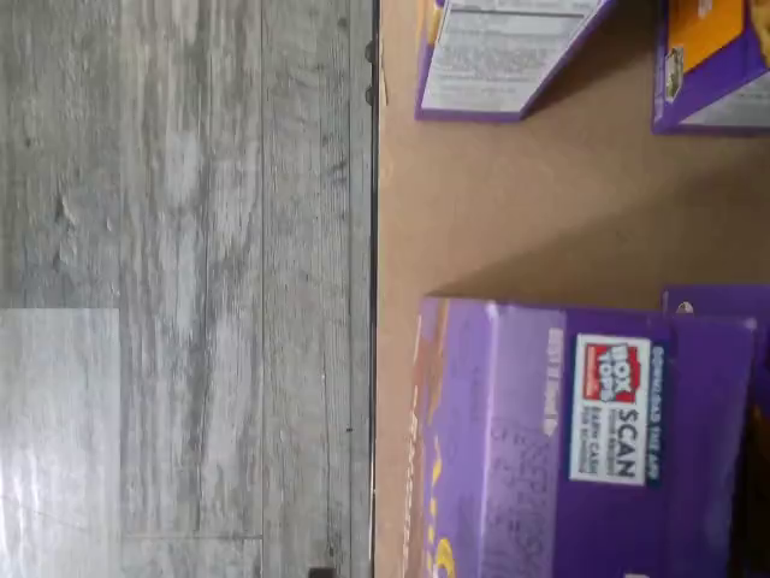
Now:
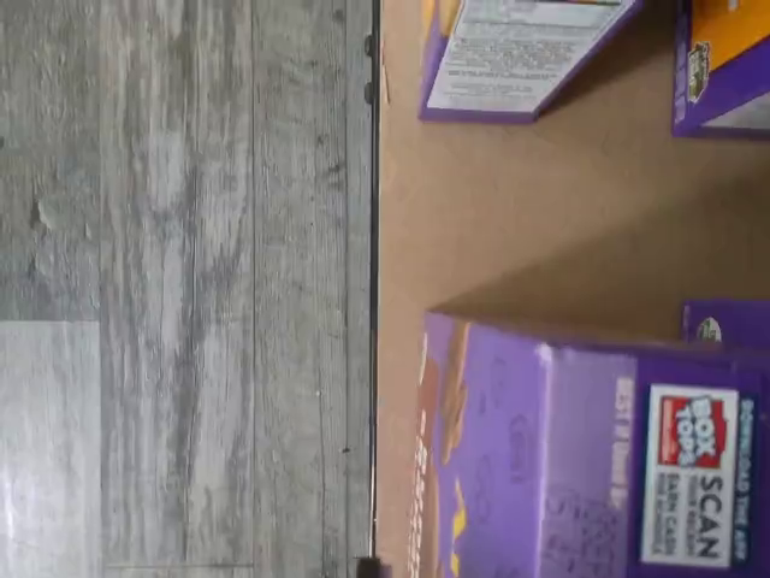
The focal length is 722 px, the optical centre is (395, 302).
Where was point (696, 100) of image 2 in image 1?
[672, 100]
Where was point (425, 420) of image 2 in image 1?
[417, 394]
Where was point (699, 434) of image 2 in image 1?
[617, 374]
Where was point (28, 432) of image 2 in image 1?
[53, 412]
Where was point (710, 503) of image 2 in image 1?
[627, 432]
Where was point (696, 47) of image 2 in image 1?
[671, 51]
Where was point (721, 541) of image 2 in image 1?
[636, 463]
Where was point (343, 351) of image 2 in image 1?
[346, 337]
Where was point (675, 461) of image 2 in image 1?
[597, 397]
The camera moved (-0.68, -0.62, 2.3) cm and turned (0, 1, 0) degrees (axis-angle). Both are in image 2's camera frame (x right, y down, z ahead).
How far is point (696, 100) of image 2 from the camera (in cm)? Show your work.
Same point in image 1: (672, 100)
Lens distortion: small
With the camera's turn undone = (672, 100) rotated by (0, -1, 0) degrees = (658, 101)
Shift in x = 658 - 696 = -38 px
Pixels from centre = 658 - 395 = 263 px
Depth = (focal length * move right - pixels from centre * move ahead) / shift = (722 * (-0.68) - 263 * 2.3) / (-38) = (-490.96 - 604.9) / (-38) = -1095.86 / (-38) = 28.8 cm
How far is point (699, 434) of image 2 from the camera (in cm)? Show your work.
Same point in image 1: (617, 374)
Lens distortion: small
With the camera's turn undone = (617, 374) rotated by (0, -1, 0) degrees = (603, 374)
Shift in x = 603 - 699 = -96 px
Pixels from centre = 603 - 395 = 208 px
Depth = (focal length * move right - pixels from centre * move ahead) / shift = (722 * (-0.68) - 208 * 2.3) / (-96) = (-490.96 - 478.4) / (-96) = -969.36 / (-96) = 10.1 cm
